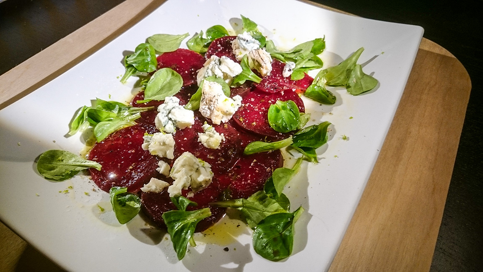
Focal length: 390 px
Q: What's the 3D distance the beetroot carpaccio at pixel (207, 134) to the crumbled blue cheese at pixel (219, 69)?
A: Approximately 60 mm
Q: Which one is less deep in the scene, the crumbled blue cheese at pixel (219, 69) or the white cheese chunk at pixel (189, 174)?
A: The white cheese chunk
Q: Please report the distance between the lens and the beetroot carpaccio at pixel (207, 134).
A: Approximately 266 mm
Q: Which is the more faraway one, the spot at pixel (390, 232) or the spot at pixel (108, 61)?
A: The spot at pixel (108, 61)
